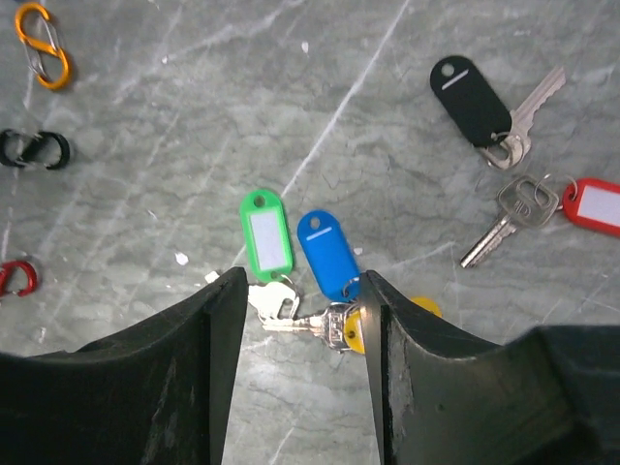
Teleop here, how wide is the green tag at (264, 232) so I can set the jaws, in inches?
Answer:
Roughly 0.9in.
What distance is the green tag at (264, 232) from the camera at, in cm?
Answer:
Roughly 19.9cm.
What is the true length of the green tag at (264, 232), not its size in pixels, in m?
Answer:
Roughly 0.047m.
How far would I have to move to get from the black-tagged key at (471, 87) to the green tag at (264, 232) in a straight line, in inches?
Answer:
Roughly 4.9in.
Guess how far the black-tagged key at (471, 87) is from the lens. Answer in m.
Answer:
Roughly 0.179m.
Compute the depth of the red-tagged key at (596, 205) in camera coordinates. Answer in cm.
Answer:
Roughly 17.0cm.
